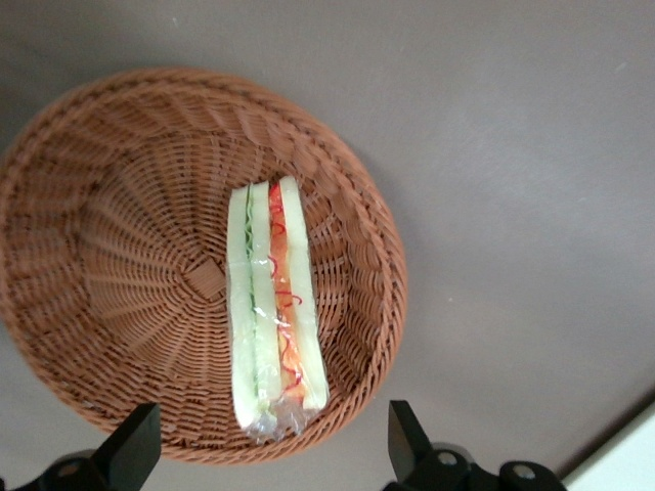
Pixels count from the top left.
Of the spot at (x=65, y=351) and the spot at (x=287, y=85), the spot at (x=287, y=85) is lower.
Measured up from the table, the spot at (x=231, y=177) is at 1.8 cm.
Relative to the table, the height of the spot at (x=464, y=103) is 0.0 cm.
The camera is 29.4 cm above the table.
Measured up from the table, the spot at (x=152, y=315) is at 1.7 cm.
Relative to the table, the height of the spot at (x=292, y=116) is 5.3 cm.
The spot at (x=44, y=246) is 3.0 cm above the table.
